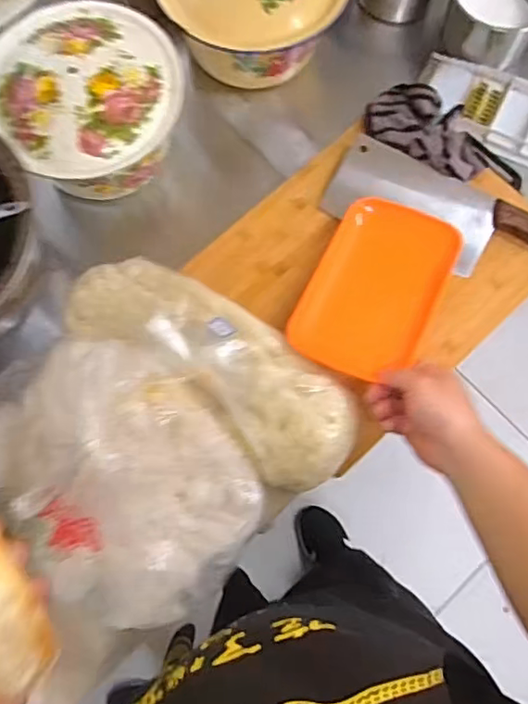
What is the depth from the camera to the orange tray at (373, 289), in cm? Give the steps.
Edge pixels: (411, 208), (337, 373)
True size parallel to the image plane ≈ 19.5 cm
Size in pixels = sqrt((411 - 337)^2 + (373 - 208)^2) = 181 px
Focal length ≈ 560 px
Distance = focal length * true size / size in pixels = 560 * 19.5 / 181 = 60.3 cm
